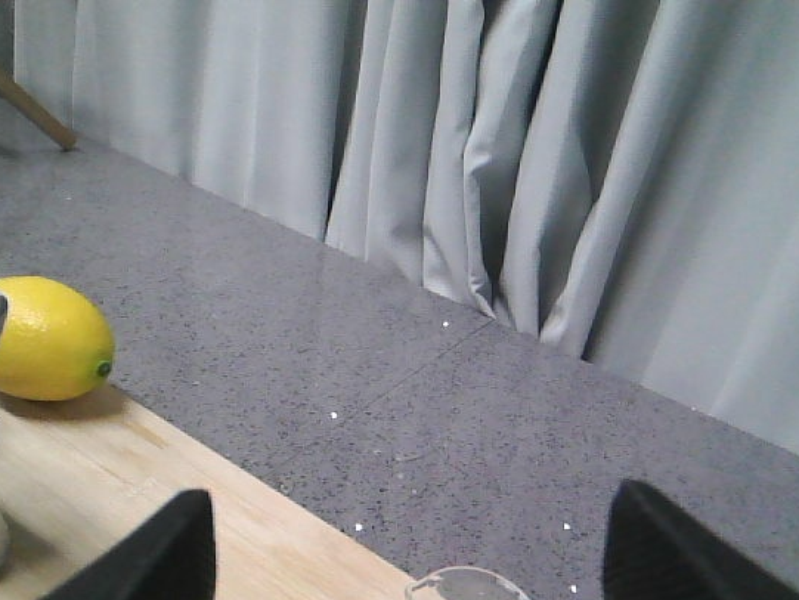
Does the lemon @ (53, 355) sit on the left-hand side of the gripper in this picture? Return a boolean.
True
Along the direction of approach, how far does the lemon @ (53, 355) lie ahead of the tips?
Along where the gripper points, the separation between its tips and the lemon @ (53, 355) is 0.251 m.
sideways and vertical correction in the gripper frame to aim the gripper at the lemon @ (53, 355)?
To line the gripper up with the lemon @ (53, 355) in its own frame, it should move 0.186 m to the left and 0.068 m down.
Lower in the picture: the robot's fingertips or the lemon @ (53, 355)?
The robot's fingertips are lower in the picture.
